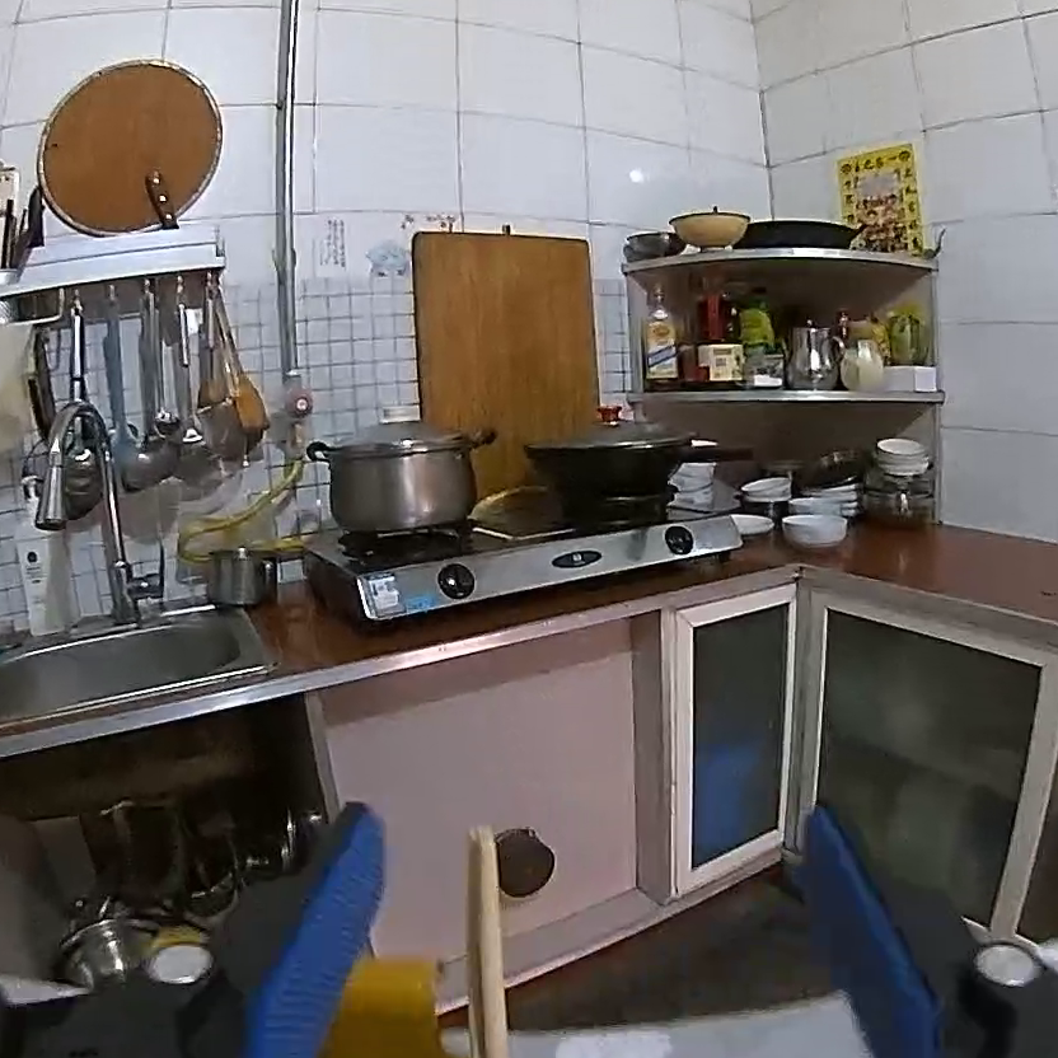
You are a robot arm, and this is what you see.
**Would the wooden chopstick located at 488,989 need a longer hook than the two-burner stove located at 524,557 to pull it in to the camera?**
no

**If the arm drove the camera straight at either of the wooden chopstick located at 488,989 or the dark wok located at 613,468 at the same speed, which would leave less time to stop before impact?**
the wooden chopstick

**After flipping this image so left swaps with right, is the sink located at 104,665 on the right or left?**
right

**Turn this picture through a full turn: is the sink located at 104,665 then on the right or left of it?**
left

